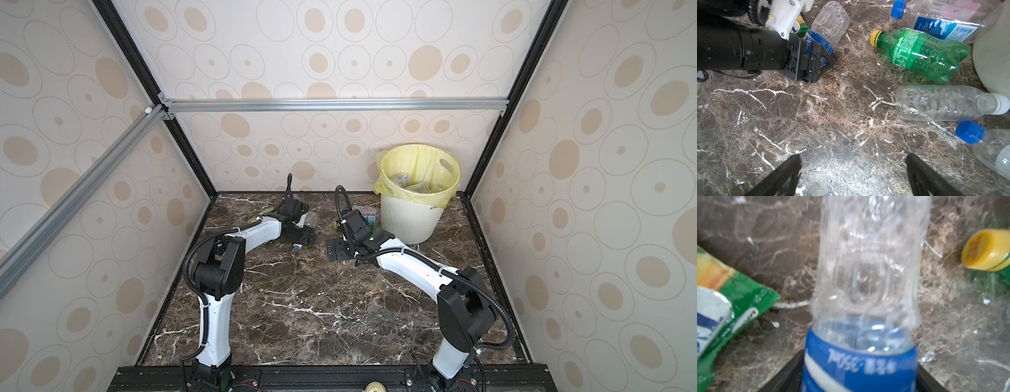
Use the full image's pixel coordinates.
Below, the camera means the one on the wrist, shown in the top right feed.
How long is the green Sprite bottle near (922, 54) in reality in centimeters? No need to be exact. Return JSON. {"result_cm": 16}
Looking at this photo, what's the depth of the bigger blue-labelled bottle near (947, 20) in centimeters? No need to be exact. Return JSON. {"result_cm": 19}
